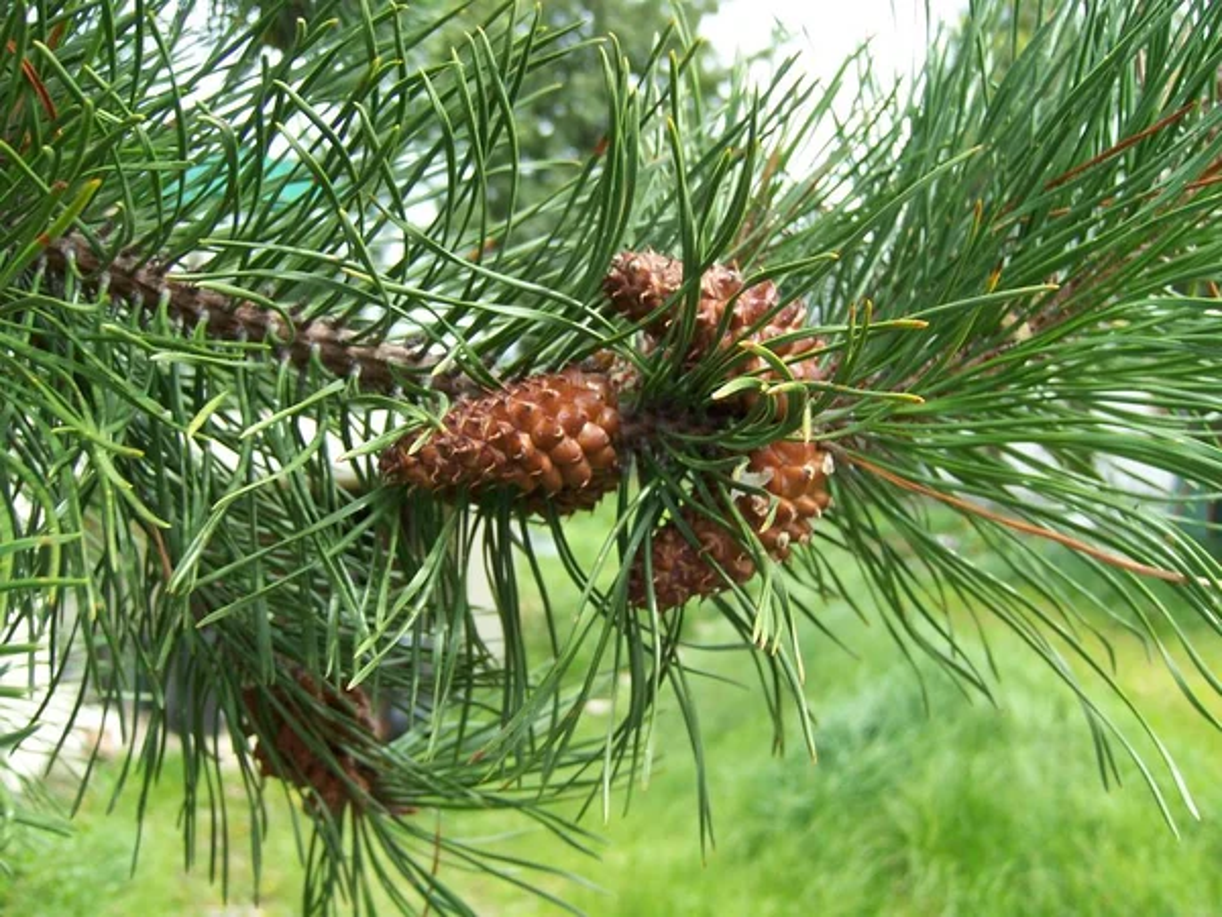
Question: How far away does the pine cone @ 522,443 sit from the point where this was shot? A rough figure will do.
Answer: Roughly 359mm from the viewpoint.

Question: Not the pixel distance, the real one: how far is pixel 347,740 from pixel 290,738? A rough figure will do.
Answer: Around 14mm, point to point.

Question: What's the camera's distance to the pine branch @ 251,322? A rough figure will do.
Answer: Close to 386mm.

Question: Does the camera see pixel 347,740 from a shorter distance than pixel 762,467?
Answer: No.

Question: Tell me the distance from the viewpoint to pixel 630,522. A rough figure will do.
Answer: That's 387mm.

Question: Need depth of pixel 290,738 from the camera. A rough figure will do.
Answer: The depth is 464mm.

